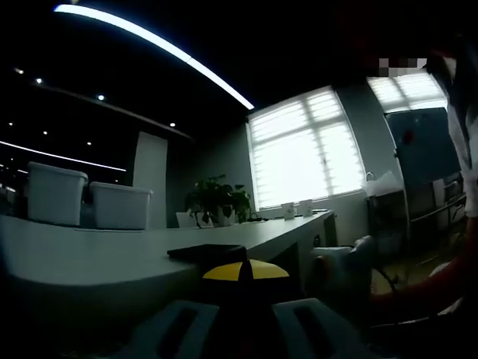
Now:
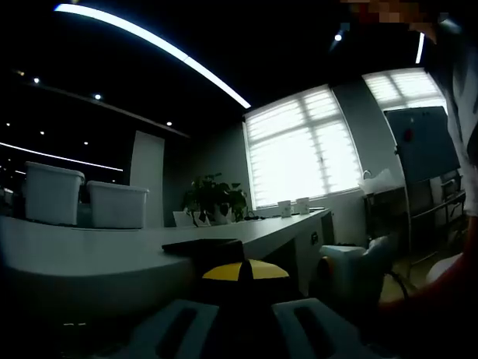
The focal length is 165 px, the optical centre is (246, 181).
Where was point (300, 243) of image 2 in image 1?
[303, 246]
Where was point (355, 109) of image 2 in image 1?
[358, 110]
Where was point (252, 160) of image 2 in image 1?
[256, 161]
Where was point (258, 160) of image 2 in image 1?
[261, 161]
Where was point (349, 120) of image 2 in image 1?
[352, 121]
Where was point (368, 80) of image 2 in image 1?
[371, 81]
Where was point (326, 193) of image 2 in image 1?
[329, 195]
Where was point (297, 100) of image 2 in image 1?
[300, 102]
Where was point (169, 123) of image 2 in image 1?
[172, 124]
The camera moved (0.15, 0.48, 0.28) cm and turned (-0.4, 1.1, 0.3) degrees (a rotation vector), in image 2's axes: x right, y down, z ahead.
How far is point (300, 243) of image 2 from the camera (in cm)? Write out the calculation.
Match in image 1: (303, 246)
Lens distortion: too large to triangulate
Estimated depth ≈ 29.2 cm
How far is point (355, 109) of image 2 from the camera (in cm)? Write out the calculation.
Match in image 1: (358, 110)
Lens distortion: too large to triangulate
Estimated depth ≈ 189.0 cm
